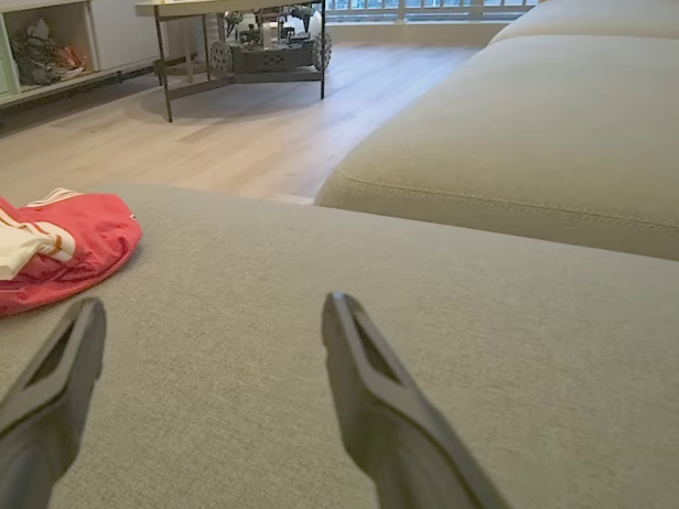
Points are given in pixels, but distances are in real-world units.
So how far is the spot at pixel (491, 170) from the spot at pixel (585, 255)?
Approximately 10.1 inches.
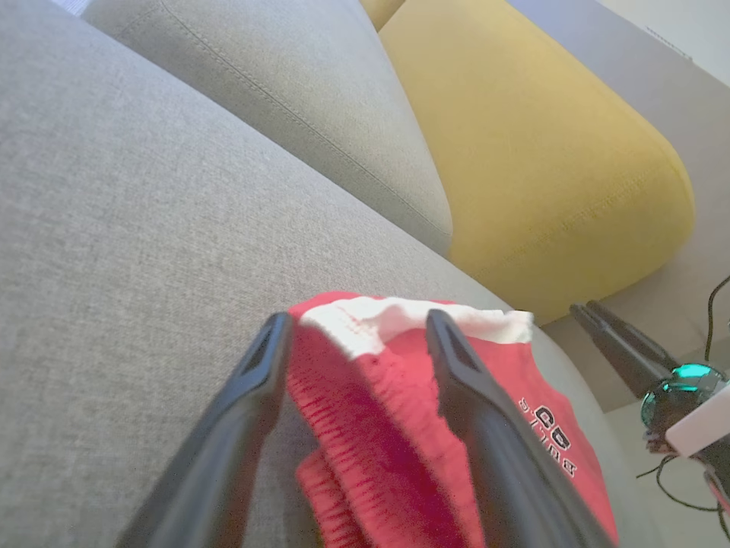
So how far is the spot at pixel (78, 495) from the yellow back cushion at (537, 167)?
Approximately 28.4 inches.
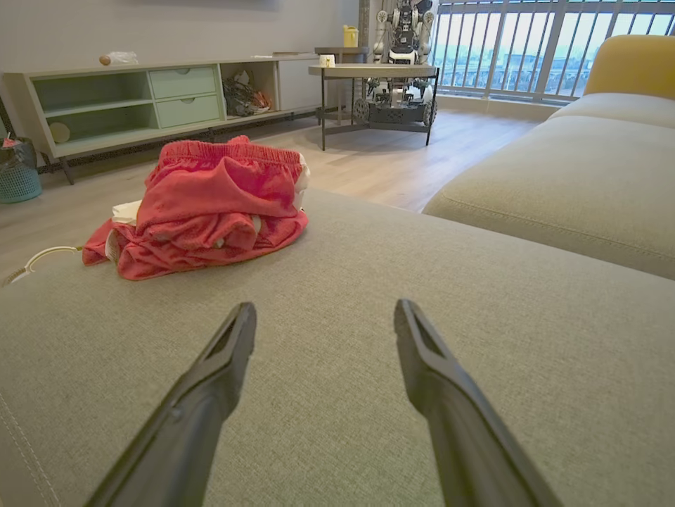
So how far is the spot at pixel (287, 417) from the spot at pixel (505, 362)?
Approximately 5.9 inches.
